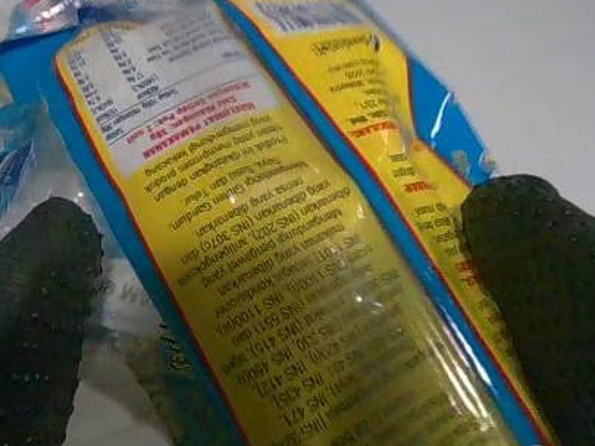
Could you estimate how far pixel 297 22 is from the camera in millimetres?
121

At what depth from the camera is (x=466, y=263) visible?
3.91 inches

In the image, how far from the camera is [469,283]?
9.6cm

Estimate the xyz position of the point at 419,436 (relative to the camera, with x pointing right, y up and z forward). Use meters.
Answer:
(0.016, -0.028, 0.081)

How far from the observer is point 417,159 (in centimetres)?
11.6

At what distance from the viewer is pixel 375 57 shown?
4.88 inches

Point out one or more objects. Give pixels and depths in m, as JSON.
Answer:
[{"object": "yellow-and-blue crinkly snack wrapper", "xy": [268, 188], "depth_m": 0.096}]

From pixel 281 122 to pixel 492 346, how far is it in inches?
1.95

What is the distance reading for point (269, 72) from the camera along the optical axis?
0.364ft

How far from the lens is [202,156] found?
0.099 metres

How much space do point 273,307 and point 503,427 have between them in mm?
34

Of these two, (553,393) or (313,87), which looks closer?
(553,393)

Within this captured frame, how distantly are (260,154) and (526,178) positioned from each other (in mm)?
44

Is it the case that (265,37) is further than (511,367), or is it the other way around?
(265,37)

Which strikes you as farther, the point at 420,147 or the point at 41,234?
the point at 420,147

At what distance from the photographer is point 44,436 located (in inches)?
2.88

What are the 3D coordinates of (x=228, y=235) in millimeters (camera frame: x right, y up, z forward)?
(-11, -2, 93)
